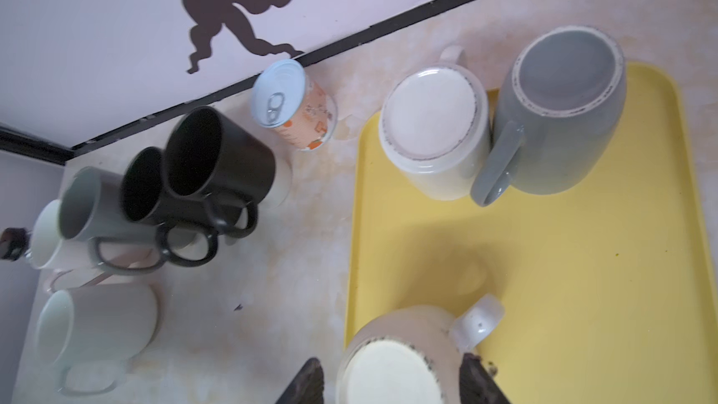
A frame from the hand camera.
sideways + vertical offset from gripper axis to the grey mug located at <559, 112>
Use inches. right 3.7 and up 2.5
sideways + vertical offset from gripper axis to the white mug located at <429, 132>
Use inches. right 1.2 and up 1.7
sideways + vertical offset from gripper axis to the cream speckled mug located at <395, 402>
Use inches. right 0.2 and down 3.0
sideways + vertical offset from gripper axis to the can located at <294, 102>
Use inches. left 3.7 and up 2.0
How far does the arm still need to advance before the fingertips are even with the can located at <294, 102>? Use inches. 9.6
